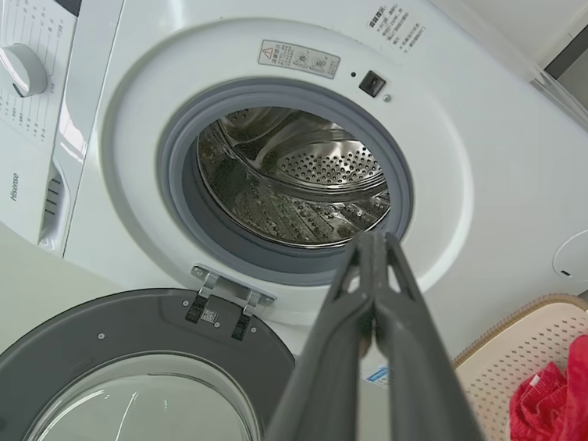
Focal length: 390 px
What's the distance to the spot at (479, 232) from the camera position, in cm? 48.3 centimetres.
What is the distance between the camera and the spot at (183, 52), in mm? 430 millimetres.
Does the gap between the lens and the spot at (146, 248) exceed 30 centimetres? Yes.
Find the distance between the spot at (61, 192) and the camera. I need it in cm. 58.0 centimetres.
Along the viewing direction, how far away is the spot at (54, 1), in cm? 42.1 centimetres.
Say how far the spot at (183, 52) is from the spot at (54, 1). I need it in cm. 12.8 centimetres.
